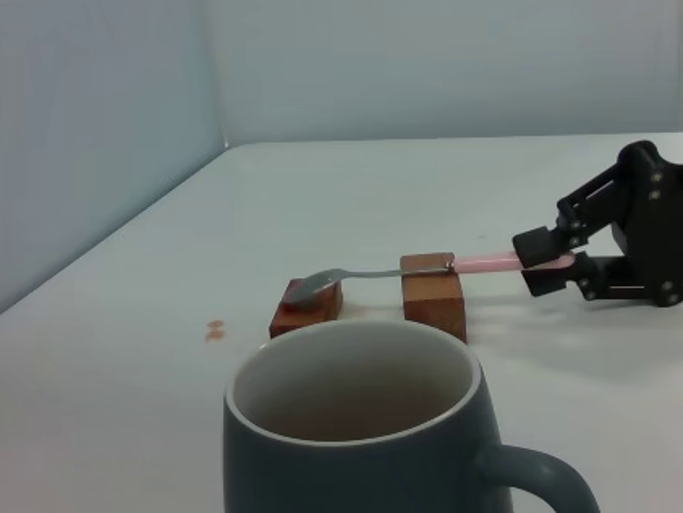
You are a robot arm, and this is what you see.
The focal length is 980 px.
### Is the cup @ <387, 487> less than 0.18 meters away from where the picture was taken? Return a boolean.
false

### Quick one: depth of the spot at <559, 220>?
51.8 centimeters

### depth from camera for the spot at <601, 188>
50.6 centimeters

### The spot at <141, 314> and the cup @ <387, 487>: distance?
34.1 centimeters

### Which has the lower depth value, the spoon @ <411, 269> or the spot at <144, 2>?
the spoon @ <411, 269>

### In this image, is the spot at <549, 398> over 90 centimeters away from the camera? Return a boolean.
false

